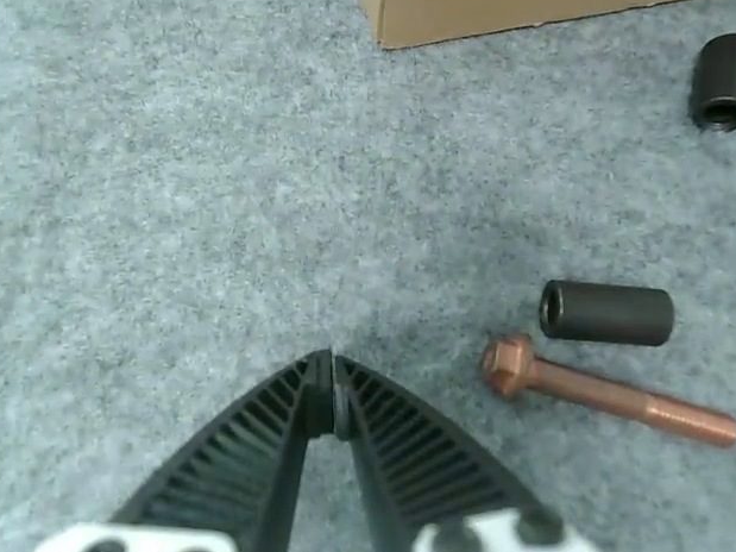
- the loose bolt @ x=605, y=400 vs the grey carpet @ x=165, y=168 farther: the grey carpet
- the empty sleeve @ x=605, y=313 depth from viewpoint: 15.8 centimeters
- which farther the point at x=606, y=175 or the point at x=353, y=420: the point at x=606, y=175
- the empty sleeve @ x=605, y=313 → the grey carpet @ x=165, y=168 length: 15.0 centimeters
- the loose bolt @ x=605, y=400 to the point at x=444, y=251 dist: 6.6 centimeters
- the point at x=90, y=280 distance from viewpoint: 16.9 centimeters
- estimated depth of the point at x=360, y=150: 19.3 centimeters
